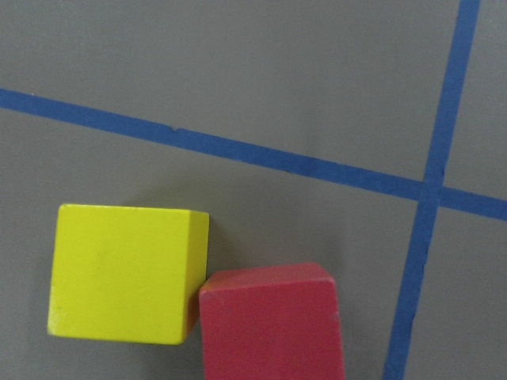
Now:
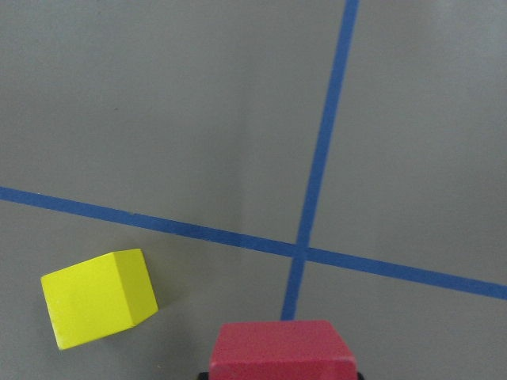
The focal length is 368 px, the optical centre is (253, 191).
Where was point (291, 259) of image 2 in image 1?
[415, 203]
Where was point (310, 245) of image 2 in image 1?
[445, 183]
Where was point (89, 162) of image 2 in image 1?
[112, 50]
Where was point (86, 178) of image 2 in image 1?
[106, 74]
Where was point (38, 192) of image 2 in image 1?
[32, 93]
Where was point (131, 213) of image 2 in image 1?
[174, 128]
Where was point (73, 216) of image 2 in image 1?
[84, 130]
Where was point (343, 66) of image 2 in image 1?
out of view
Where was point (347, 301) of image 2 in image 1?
[498, 268]
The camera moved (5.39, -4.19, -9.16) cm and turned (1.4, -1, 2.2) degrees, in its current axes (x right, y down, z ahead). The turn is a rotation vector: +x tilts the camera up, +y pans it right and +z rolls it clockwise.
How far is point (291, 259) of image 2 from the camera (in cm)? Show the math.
Match in image 1: (415, 203)
Lens distortion: small
Corrected for the turn = (415, 203) rotated by (-1.4, 1, -2.2) degrees = (423, 206)
Disparity in x = 423 - 291 = 132 px
Pixels from centre = 423 - 253 = 170 px
Depth = (focal length * move right - pixels from centre * move ahead) / disparity = (368 * 5.39 - 170 * (-9.16)) / 132 = (1983.52 - (-1557.2)) / 132 = 3540.72 / 132 = 26.8 cm
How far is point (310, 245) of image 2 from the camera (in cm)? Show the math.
Match in image 1: (445, 183)
Lens distortion: small
Corrected for the turn = (445, 183) rotated by (-1.4, 1, -2.2) degrees = (453, 184)
Disparity in x = 453 - 310 = 143 px
Pixels from centre = 453 - 253 = 200 px
Depth = (focal length * move right - pixels from centre * move ahead) / disparity = (368 * 5.39 - 200 * (-9.16)) / 143 = (1983.52 - (-1832)) / 143 = 3815.52 / 143 = 26.7 cm
